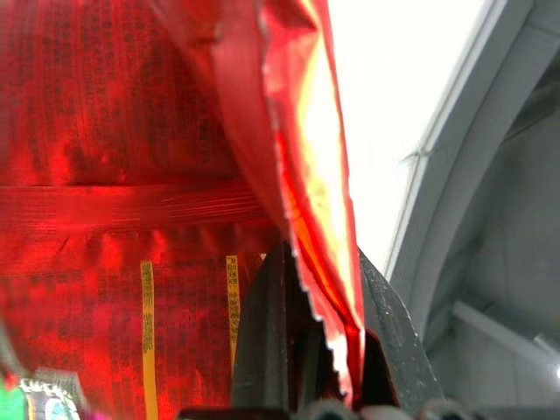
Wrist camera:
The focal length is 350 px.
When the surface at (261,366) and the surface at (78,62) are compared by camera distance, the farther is the surface at (78,62).
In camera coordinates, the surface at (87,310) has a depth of four inches.
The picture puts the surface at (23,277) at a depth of four inches.
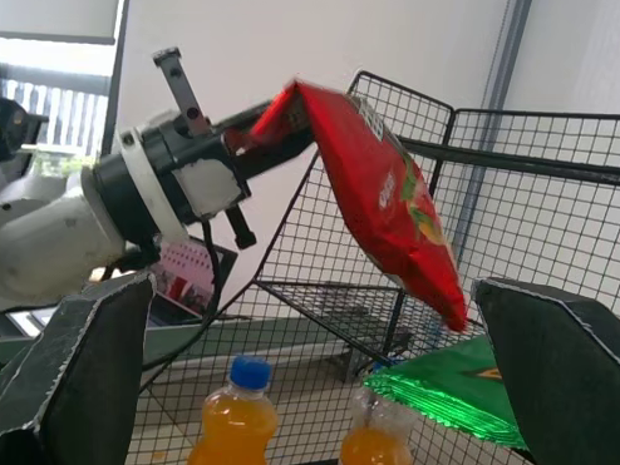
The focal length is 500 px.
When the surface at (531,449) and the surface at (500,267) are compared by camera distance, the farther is the surface at (500,267).
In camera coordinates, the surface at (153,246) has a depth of ten inches.
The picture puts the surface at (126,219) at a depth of ten inches.
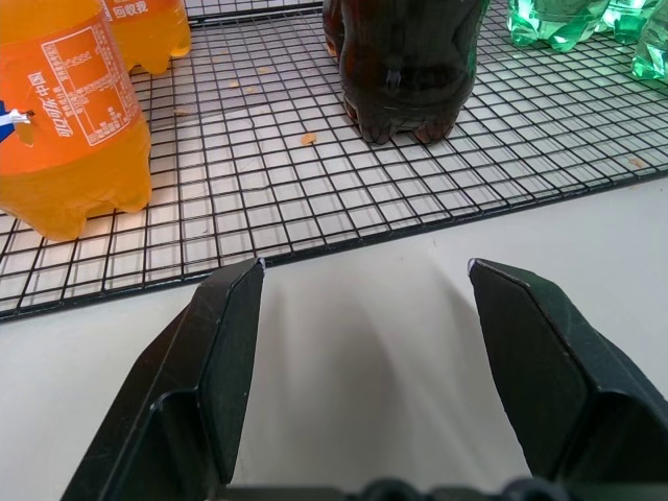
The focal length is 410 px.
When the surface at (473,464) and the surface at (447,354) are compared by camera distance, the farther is the surface at (447,354).
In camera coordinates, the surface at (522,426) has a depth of three inches.
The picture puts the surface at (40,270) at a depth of six inches.
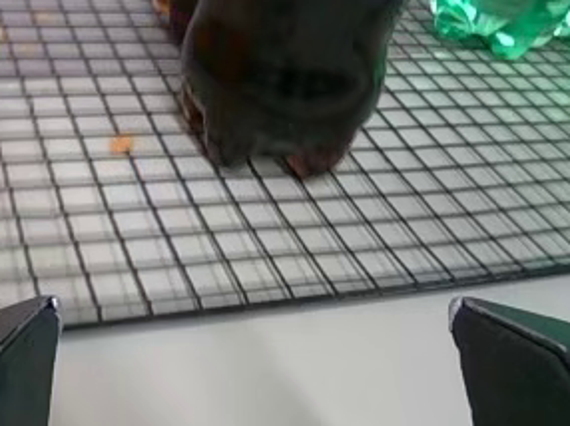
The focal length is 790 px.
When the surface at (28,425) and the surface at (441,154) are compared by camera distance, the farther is the surface at (441,154).
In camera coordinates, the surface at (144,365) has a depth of seven inches.
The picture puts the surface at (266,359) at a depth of eight inches.
